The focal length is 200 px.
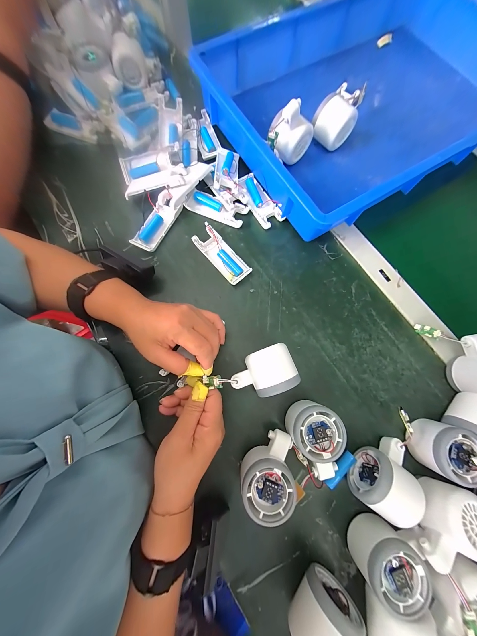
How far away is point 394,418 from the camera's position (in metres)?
0.280

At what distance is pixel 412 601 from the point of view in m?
0.198

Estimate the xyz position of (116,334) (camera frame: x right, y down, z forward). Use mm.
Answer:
(-184, 24, 303)

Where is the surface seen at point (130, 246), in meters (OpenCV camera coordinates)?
(-0.177, -0.117, 0.328)

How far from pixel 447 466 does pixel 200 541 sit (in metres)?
0.286

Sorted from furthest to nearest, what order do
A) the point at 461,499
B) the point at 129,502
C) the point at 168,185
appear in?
the point at 168,185, the point at 461,499, the point at 129,502

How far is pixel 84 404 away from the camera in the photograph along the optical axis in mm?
204

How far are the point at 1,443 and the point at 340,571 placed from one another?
0.377 metres

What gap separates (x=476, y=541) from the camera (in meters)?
0.202

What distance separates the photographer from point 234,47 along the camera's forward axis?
0.336m

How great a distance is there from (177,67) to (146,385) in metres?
0.605

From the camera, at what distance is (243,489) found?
21.7 cm

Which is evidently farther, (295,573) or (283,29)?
(283,29)

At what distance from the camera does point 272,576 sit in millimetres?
238

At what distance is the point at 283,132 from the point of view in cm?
30.0

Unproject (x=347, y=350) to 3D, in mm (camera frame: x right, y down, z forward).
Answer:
(164, 48, 302)

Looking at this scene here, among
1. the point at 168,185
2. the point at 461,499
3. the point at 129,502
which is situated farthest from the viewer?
the point at 168,185

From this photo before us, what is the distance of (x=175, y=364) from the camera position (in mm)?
231

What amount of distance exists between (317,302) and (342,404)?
152 millimetres

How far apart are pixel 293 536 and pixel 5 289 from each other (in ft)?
1.434

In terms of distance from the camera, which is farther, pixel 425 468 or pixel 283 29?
pixel 283 29

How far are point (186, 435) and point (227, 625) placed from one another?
3.413ft

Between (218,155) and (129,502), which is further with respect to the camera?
(218,155)
